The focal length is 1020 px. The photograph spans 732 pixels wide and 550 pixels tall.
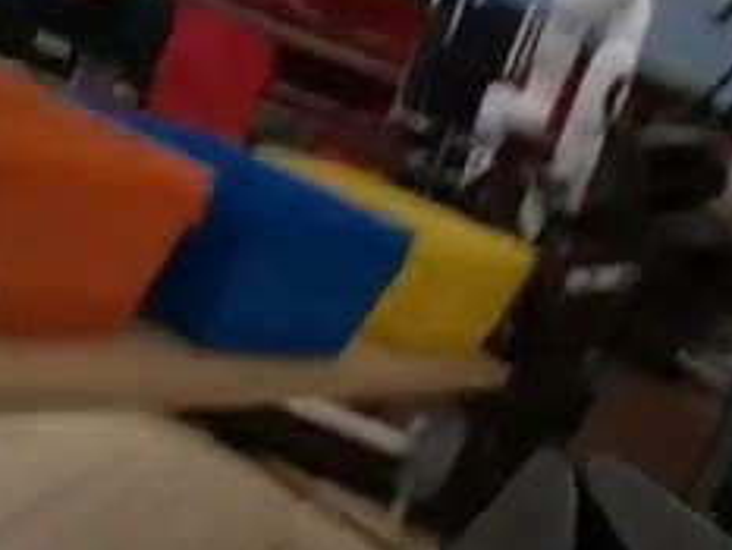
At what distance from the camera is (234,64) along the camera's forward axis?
238.1cm

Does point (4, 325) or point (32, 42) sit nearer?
point (4, 325)

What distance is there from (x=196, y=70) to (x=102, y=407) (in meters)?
2.033

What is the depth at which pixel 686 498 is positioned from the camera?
7.908ft

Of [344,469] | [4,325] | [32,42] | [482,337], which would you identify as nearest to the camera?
[4,325]

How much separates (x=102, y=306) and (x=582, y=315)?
272 mm

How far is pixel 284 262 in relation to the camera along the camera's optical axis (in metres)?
0.430

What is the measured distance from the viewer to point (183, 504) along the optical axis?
0.634 meters

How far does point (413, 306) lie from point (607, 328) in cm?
11.1

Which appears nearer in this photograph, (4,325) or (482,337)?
(4,325)

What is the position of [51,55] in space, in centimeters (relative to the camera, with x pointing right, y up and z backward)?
(-84.9, 60.0, -296.6)

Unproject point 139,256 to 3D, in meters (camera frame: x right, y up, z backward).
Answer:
(-0.082, 0.006, -0.390)

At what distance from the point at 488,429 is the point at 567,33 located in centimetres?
175.5

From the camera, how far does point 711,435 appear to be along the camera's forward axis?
2.386 m

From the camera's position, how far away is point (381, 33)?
4.165 meters

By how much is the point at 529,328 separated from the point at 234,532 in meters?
0.229

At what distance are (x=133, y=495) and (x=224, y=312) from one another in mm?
240

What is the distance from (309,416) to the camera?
2.634 feet

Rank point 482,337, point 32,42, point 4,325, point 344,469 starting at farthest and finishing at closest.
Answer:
1. point 32,42
2. point 344,469
3. point 482,337
4. point 4,325

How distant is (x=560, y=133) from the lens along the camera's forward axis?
235.7 cm

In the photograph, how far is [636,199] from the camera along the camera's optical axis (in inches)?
23.46

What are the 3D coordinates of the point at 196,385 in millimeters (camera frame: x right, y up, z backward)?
(-63, -42, -394)
